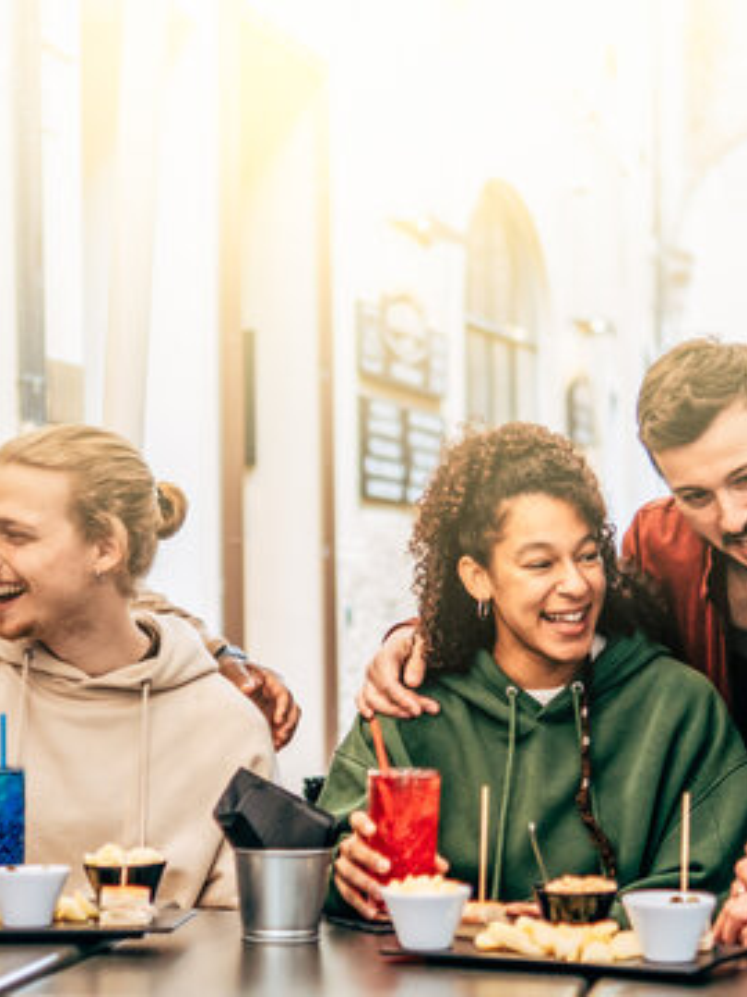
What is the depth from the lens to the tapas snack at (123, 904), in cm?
225.4
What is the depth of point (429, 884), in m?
2.158
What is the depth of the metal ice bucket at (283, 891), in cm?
221.3
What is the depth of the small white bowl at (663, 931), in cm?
198.9
